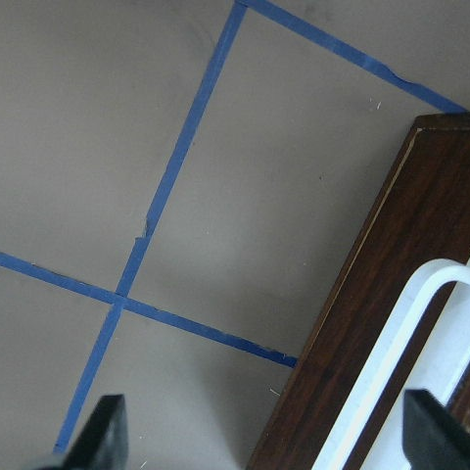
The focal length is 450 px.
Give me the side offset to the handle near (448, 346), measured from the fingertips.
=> 0.094 metres to the right
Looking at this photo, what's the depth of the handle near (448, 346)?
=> approx. 0.216 metres
